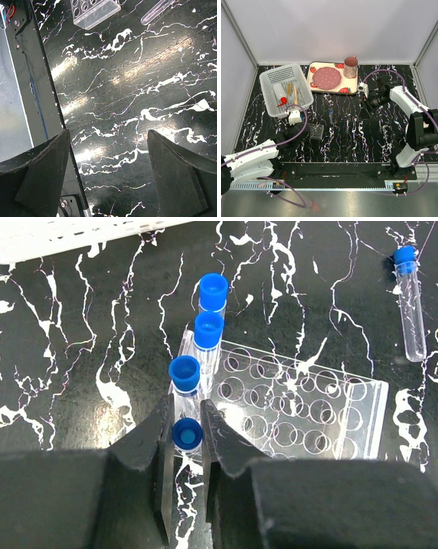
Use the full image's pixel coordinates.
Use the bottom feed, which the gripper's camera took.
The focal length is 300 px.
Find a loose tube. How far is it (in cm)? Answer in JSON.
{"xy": [411, 304], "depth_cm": 23.1}
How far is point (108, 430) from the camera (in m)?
0.206
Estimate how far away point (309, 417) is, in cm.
21.5
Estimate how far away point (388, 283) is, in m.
0.233
